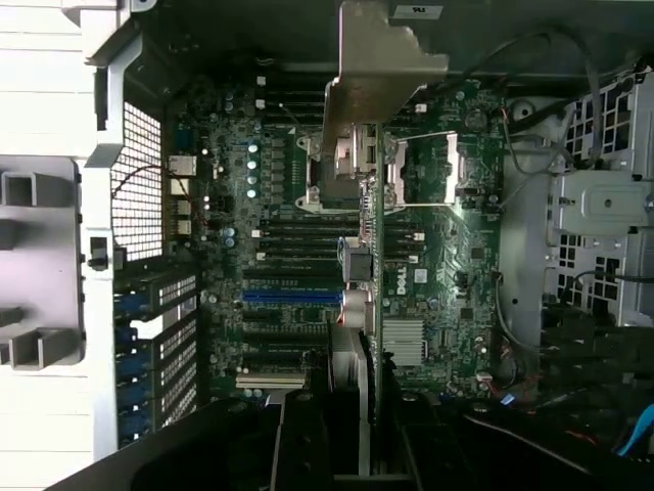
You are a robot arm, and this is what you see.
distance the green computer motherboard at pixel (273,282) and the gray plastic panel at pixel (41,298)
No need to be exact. 24 centimeters
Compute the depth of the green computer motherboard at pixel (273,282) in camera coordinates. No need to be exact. 38 centimeters
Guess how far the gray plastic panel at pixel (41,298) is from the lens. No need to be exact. 40 centimeters
